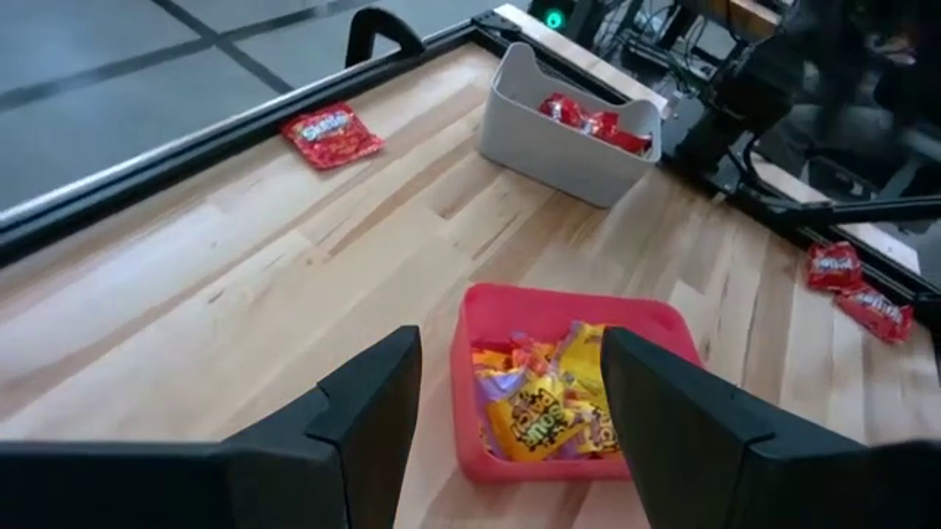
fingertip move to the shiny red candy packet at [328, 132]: left: 15.7 cm, up: 2.1 cm and forward: 39.8 cm
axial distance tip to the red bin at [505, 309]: 23.3 cm
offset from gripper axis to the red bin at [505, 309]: right: 1.3 cm and down: 9.7 cm
